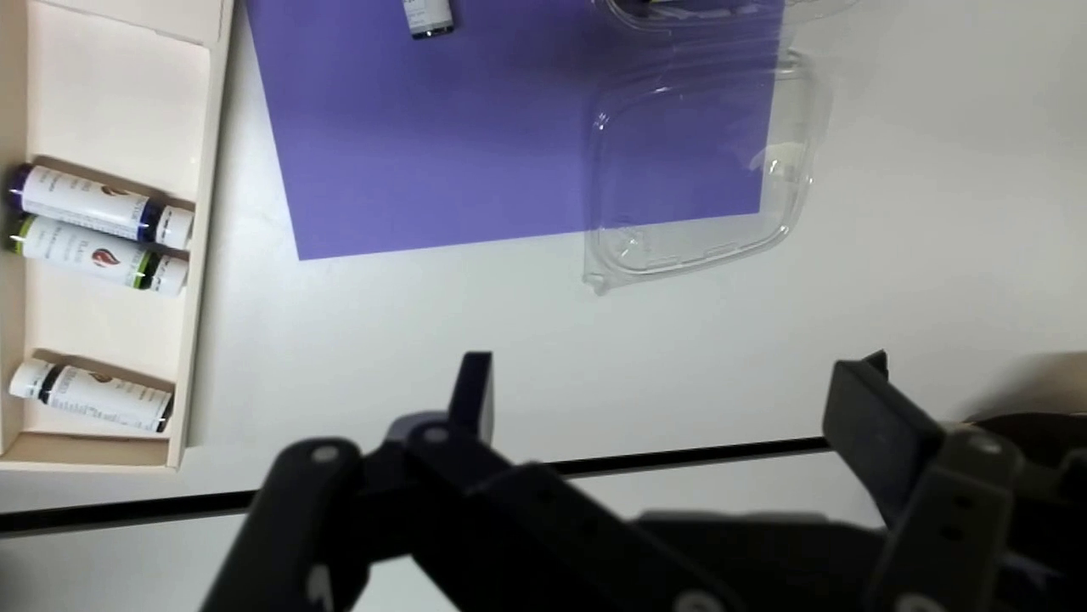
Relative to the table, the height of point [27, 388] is 0.7 in.
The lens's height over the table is 15.3 in.
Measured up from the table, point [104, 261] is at 0.8 in.
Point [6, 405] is 0.7 in above the table.
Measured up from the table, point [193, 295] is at 0.7 in.
